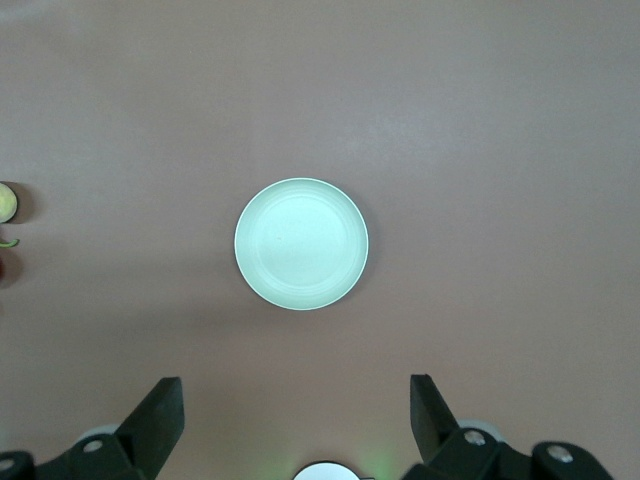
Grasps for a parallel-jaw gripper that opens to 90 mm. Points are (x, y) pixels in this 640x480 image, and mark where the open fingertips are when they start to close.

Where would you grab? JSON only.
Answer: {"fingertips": [[309, 280], [313, 312]]}

